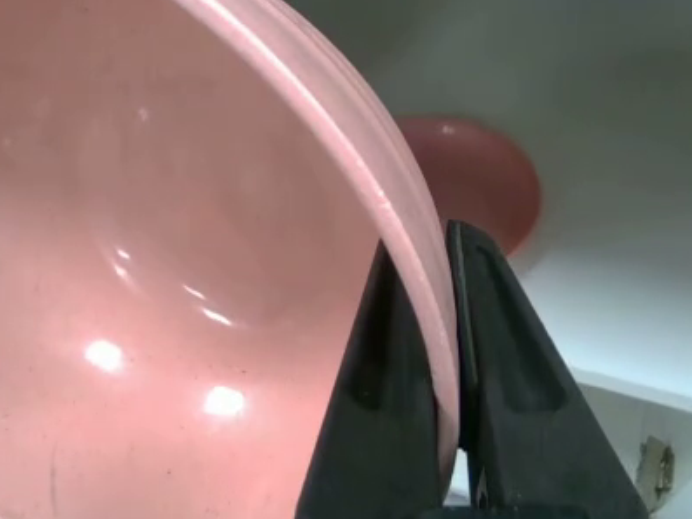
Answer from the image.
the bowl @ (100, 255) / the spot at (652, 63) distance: 55.1 cm.
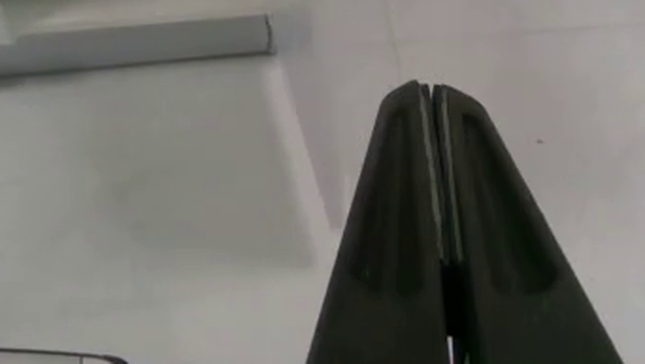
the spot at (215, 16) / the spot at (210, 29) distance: 4.7 cm.
